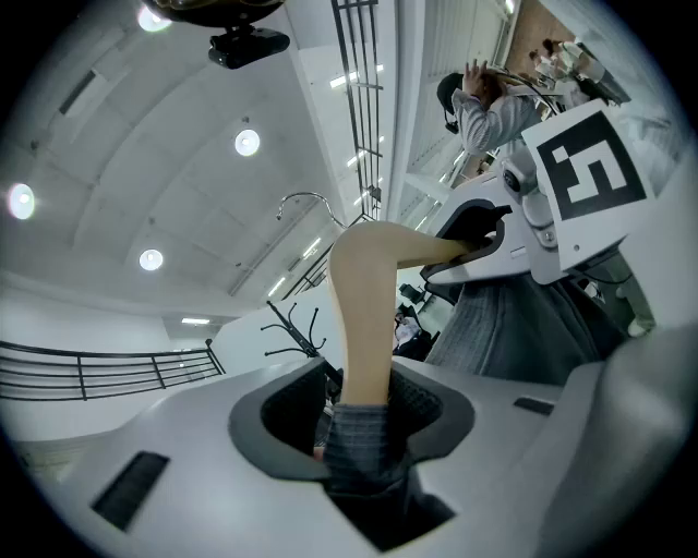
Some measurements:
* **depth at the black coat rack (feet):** 3.0
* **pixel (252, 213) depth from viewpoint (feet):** 14.4
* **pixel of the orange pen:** not in the image
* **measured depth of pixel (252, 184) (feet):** 12.5
